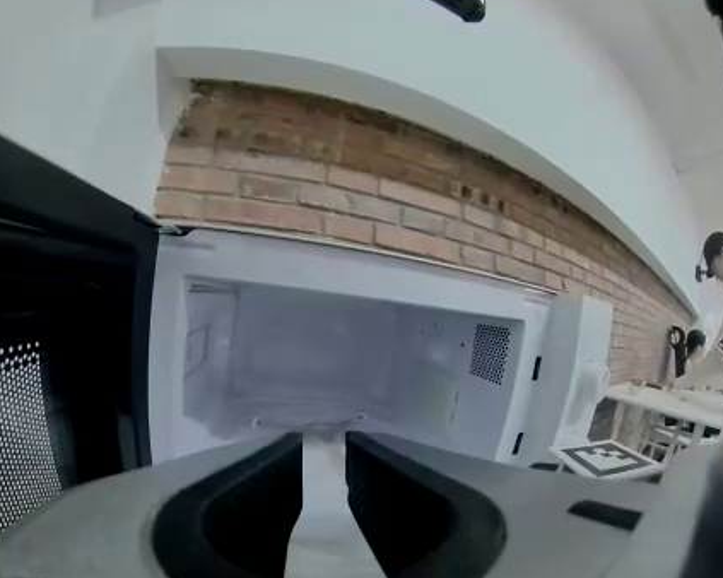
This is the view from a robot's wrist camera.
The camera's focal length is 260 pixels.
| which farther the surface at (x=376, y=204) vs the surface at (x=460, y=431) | The surface at (x=376, y=204). |
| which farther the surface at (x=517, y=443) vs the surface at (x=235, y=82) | The surface at (x=235, y=82). |
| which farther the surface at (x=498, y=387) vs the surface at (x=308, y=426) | The surface at (x=308, y=426). |
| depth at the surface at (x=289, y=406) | 365 mm. |
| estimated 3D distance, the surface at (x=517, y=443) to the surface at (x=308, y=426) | 257 mm. |
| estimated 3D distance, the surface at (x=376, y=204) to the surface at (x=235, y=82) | 437 mm. |
